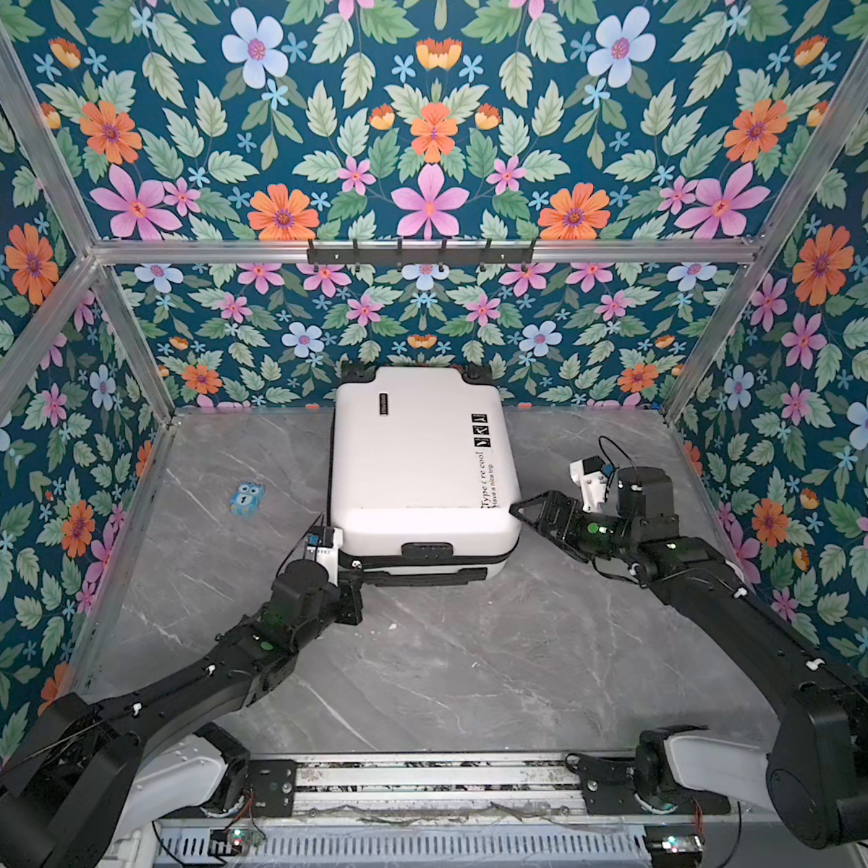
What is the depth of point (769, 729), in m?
0.805
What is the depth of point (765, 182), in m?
0.873
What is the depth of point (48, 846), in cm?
40.6
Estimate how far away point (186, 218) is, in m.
0.911
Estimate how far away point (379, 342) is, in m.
1.128
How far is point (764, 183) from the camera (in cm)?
87.3
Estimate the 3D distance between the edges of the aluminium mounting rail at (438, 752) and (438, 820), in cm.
8.3
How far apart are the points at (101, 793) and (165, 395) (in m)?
0.951
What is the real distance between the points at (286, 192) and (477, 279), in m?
0.378
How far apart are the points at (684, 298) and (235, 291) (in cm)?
87.8
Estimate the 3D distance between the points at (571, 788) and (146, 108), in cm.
116.7
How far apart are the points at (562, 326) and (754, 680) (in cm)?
76.6
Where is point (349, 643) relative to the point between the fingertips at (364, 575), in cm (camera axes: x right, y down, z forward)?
-2.8, 11.9, 2.4
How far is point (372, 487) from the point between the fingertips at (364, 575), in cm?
14.8
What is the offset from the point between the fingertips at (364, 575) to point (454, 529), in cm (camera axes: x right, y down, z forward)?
14.1, -8.1, -4.8
